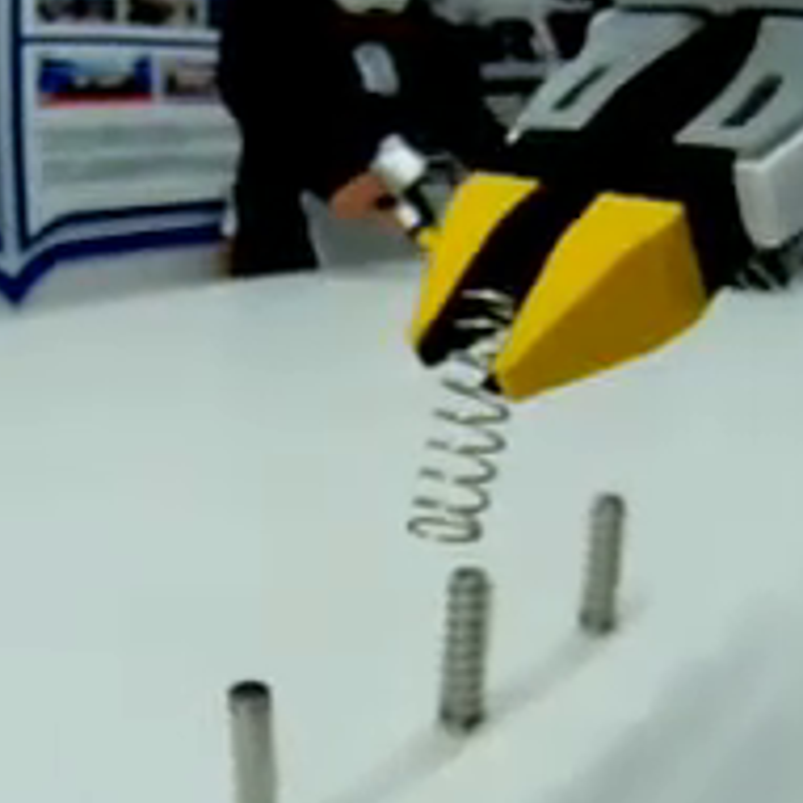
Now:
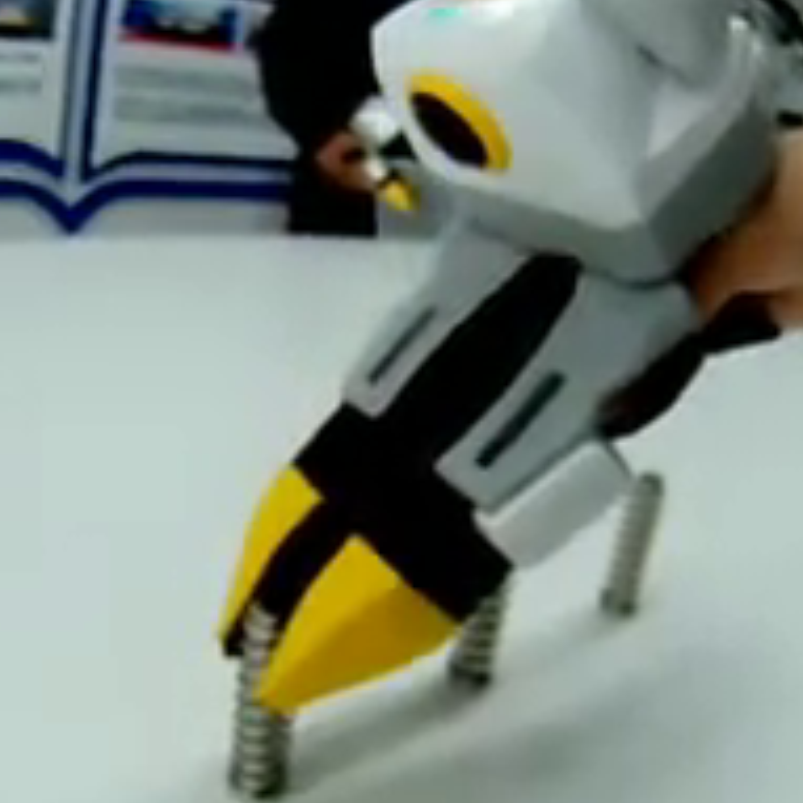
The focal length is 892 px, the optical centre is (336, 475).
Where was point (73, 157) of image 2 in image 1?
[9, 228]
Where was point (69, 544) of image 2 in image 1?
[58, 641]
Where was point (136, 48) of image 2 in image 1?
[56, 111]
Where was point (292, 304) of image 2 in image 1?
[247, 351]
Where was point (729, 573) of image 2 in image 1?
[700, 571]
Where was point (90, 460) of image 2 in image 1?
[66, 550]
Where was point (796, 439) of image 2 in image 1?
[755, 417]
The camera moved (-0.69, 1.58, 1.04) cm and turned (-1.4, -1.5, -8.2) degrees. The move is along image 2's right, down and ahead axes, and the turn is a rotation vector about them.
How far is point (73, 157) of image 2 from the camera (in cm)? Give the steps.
In image 1: (9, 228)
Lens distortion: too large to triangulate
Depth by eye ≈ 222.7 cm
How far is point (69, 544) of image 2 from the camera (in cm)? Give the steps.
In image 1: (58, 641)
Lens distortion: too large to triangulate
Depth by eye ≈ 35.1 cm
